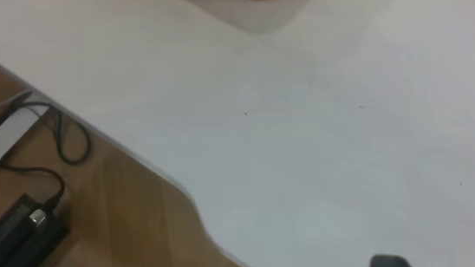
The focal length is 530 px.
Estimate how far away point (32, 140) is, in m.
1.38
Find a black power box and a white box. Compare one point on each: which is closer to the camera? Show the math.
Black power box: at (22, 228), depth ≈ 122.1 cm
White box: at (3, 137), depth ≈ 134.8 cm
Depths: 122.1 < 134.8
Answer: black power box
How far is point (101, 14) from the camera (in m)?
0.49
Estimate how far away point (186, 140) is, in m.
0.45
